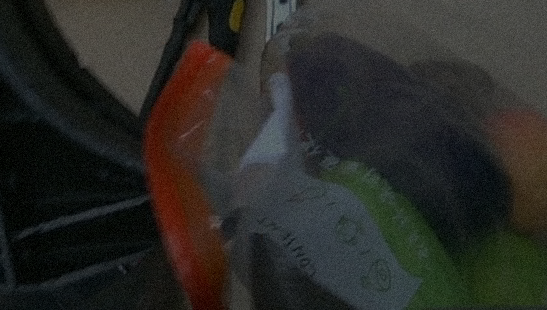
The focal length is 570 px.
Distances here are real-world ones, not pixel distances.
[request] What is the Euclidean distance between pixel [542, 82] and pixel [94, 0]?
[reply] 35.6 cm
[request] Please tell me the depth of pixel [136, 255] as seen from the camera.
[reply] 19.6 cm
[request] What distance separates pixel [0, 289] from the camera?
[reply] 17.6 cm
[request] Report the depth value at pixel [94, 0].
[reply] 47.8 cm
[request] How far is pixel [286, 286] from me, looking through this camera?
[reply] 10.5 cm
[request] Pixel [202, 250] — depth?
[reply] 12.7 cm
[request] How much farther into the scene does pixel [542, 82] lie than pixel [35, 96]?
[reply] 18.2 cm
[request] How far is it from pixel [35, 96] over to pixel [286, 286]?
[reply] 8.9 cm
